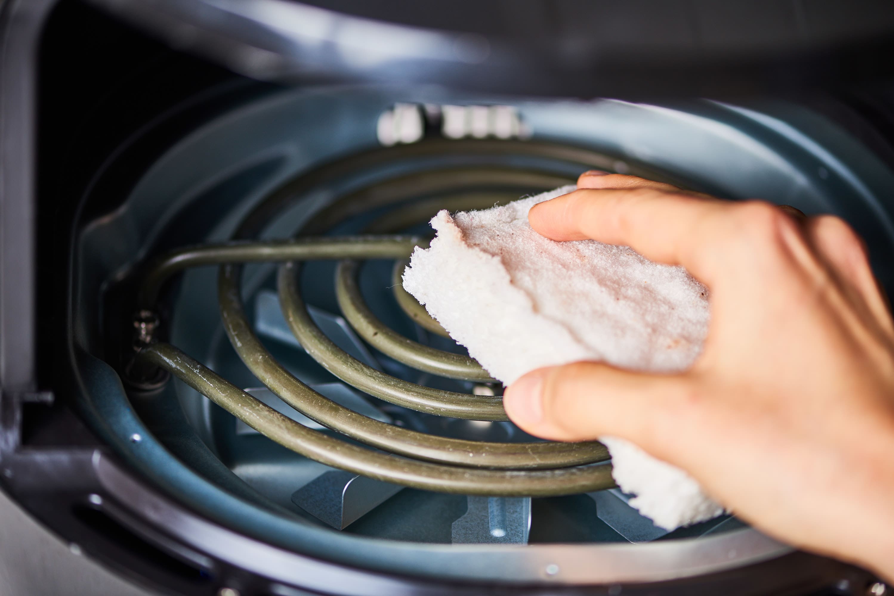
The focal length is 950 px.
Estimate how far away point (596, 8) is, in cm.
19.4
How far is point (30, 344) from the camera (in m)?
0.235
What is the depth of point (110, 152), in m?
0.318
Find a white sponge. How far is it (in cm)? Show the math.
Location: (567, 320)
Edges: (441, 213), (722, 510)
Size in the image = √((722 − 441)² + (510 − 213)²) = 409 px
Physical size ≈ 11.0 cm
Distance from the camera = focal length × physical size ÷ size in the image = 950 × 11.0 ÷ 409 = 25.6 cm
